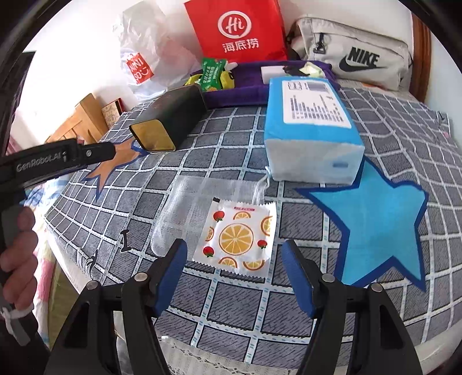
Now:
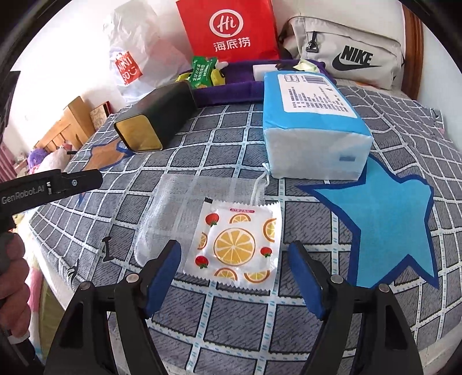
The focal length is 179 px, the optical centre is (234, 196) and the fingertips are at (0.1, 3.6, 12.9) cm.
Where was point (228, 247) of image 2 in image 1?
[231, 239]
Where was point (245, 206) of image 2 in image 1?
[246, 205]
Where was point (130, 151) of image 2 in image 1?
[144, 151]
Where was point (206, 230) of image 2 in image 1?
[213, 225]
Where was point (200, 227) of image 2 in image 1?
[208, 222]
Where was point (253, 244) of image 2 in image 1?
[251, 237]
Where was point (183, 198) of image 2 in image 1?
[194, 196]
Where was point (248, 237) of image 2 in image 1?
[247, 231]
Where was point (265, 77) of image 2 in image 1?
[270, 84]
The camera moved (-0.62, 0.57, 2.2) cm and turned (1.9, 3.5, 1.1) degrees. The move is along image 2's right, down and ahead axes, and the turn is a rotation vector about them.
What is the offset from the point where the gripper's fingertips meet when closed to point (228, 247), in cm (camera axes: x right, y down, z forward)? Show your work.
Match in image 1: (231, 239)
Lens distortion: small
With the camera's turn undone = (231, 239) rotated by (-1.9, -3.5, -1.1) degrees = (221, 246)
Parallax in x = 221 - 228 = -7 px, too small to triangulate
Depth ≈ 11.9 cm
Right of the camera = (x - centre x) × depth / focal length = (228 - 234) × 11.9 / 179 = -0.4 cm
Down from the camera = (y - centre y) × depth / focal length = (247 - 196) × 11.9 / 179 = 3.4 cm
Offset = (right, down, depth) - fingertips = (-0.4, 3.4, 11.9) - (0.1, 3.6, 12.9) = (-0.5, -0.2, -1.0) cm
Between the fingers? yes
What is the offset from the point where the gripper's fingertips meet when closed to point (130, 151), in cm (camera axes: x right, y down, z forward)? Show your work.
Match in image 1: (144, 151)
Lens distortion: too large to triangulate
Depth ≈ 24.9 cm
Right of the camera ≈ -17.1 cm
Down from the camera ≈ -7.3 cm
Offset = (right, down, depth) - fingertips = (-17.1, -7.3, 24.9) - (0.1, 3.6, 12.9) = (-17.2, -10.9, 12.0) cm
Between the fingers? no
